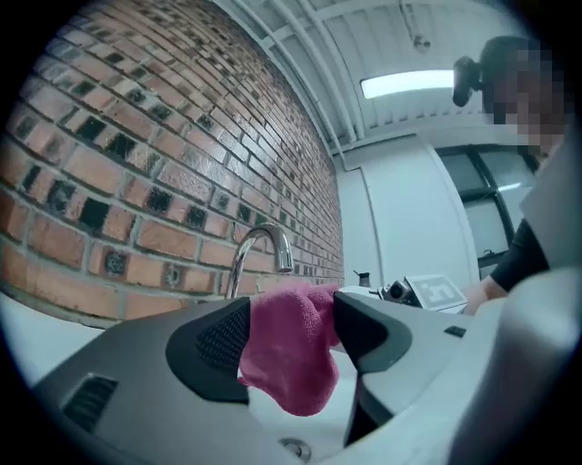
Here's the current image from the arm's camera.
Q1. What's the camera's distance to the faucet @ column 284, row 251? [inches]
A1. The faucet @ column 284, row 251 has a depth from the camera of 6.5 inches.

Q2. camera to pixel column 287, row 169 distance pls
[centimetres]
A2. From where the picture was taken, pixel column 287, row 169 is about 60.7 centimetres away.

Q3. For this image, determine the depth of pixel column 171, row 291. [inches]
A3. Along the camera's viewing axis, pixel column 171, row 291 is 7.3 inches out.

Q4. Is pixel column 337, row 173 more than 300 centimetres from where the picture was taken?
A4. No.

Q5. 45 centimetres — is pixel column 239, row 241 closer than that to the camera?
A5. Yes.

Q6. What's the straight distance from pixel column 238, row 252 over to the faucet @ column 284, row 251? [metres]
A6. Between pixel column 238, row 252 and the faucet @ column 284, row 251, the distance is 0.117 metres.

